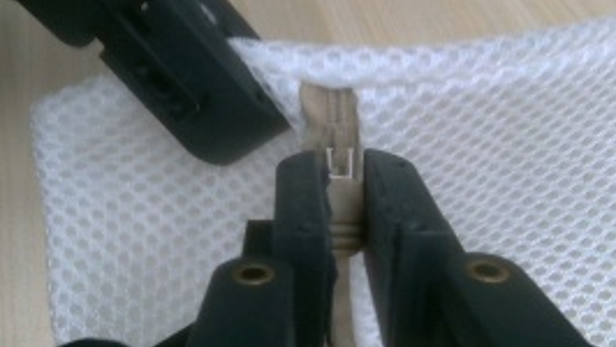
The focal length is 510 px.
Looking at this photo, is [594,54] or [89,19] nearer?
[89,19]

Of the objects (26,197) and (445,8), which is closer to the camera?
(26,197)

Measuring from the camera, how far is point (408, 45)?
0.600 feet

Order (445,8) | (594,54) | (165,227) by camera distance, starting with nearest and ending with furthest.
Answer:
(165,227), (594,54), (445,8)

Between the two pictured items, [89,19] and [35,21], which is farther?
[35,21]

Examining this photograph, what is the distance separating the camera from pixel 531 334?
0.055 meters

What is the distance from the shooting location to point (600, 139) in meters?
0.157

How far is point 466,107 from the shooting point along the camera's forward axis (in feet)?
0.533

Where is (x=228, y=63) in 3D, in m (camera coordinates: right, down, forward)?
(-0.018, -0.025, 0.114)

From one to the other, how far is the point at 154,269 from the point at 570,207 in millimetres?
121

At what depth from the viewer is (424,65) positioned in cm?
16.1

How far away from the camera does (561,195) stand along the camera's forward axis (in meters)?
0.151

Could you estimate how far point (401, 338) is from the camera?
0.246 ft

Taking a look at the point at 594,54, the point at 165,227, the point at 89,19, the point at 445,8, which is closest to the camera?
the point at 89,19

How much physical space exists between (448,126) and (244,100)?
2.87 inches

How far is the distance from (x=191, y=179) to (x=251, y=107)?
0.045 m

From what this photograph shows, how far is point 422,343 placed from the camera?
7.4 centimetres

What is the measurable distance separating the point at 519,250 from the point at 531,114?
46mm

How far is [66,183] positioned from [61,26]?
0.221 feet

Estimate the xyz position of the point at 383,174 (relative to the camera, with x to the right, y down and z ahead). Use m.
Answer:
(0.013, 0.000, 0.090)

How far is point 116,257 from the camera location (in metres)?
0.141

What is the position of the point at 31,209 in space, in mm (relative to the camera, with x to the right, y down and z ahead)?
(-92, 12, 165)
